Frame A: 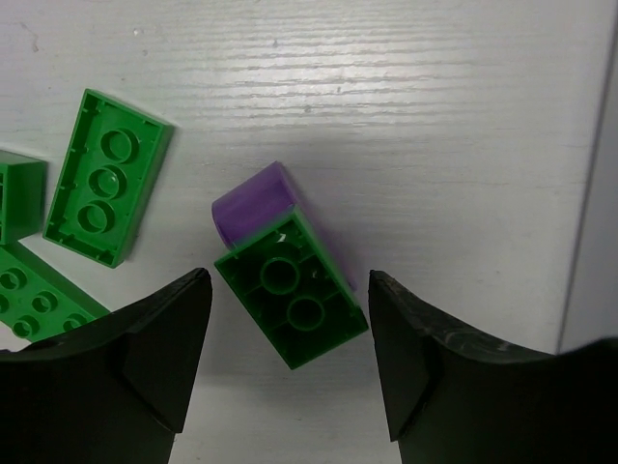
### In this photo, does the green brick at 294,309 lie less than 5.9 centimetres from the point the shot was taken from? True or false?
false

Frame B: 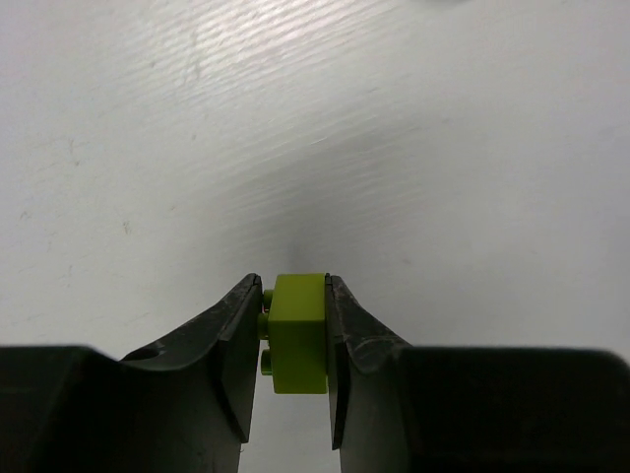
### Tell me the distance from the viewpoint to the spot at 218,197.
Its depth is about 18.9 centimetres.

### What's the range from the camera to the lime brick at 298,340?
I'd say 12.5 centimetres.

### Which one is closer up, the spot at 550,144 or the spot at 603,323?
The spot at 550,144 is closer to the camera.

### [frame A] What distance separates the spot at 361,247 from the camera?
16.5 centimetres, roughly.

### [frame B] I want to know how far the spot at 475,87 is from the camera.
17.5 centimetres from the camera.

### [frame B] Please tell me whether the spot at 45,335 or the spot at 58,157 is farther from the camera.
The spot at 45,335, it's more distant.

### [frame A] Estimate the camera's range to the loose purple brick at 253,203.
About 14.0 centimetres.

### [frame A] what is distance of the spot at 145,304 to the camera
Roughly 10.3 centimetres.

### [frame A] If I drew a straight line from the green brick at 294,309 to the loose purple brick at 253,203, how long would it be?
The distance is about 4.2 centimetres.

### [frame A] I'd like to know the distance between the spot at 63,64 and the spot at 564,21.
That's roughly 19.3 centimetres.

